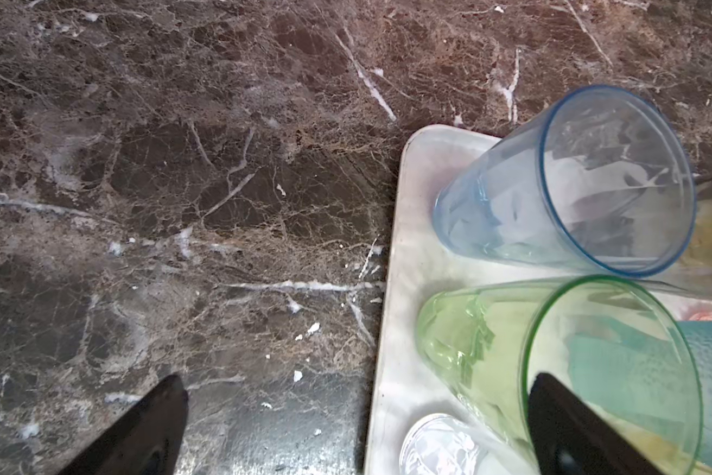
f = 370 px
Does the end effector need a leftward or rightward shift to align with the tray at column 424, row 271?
right
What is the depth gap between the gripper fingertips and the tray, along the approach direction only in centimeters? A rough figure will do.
about 16 centimeters
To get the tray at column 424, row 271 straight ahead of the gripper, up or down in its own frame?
down
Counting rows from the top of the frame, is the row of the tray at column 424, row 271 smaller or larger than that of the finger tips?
smaller
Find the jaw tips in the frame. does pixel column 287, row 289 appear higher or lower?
higher
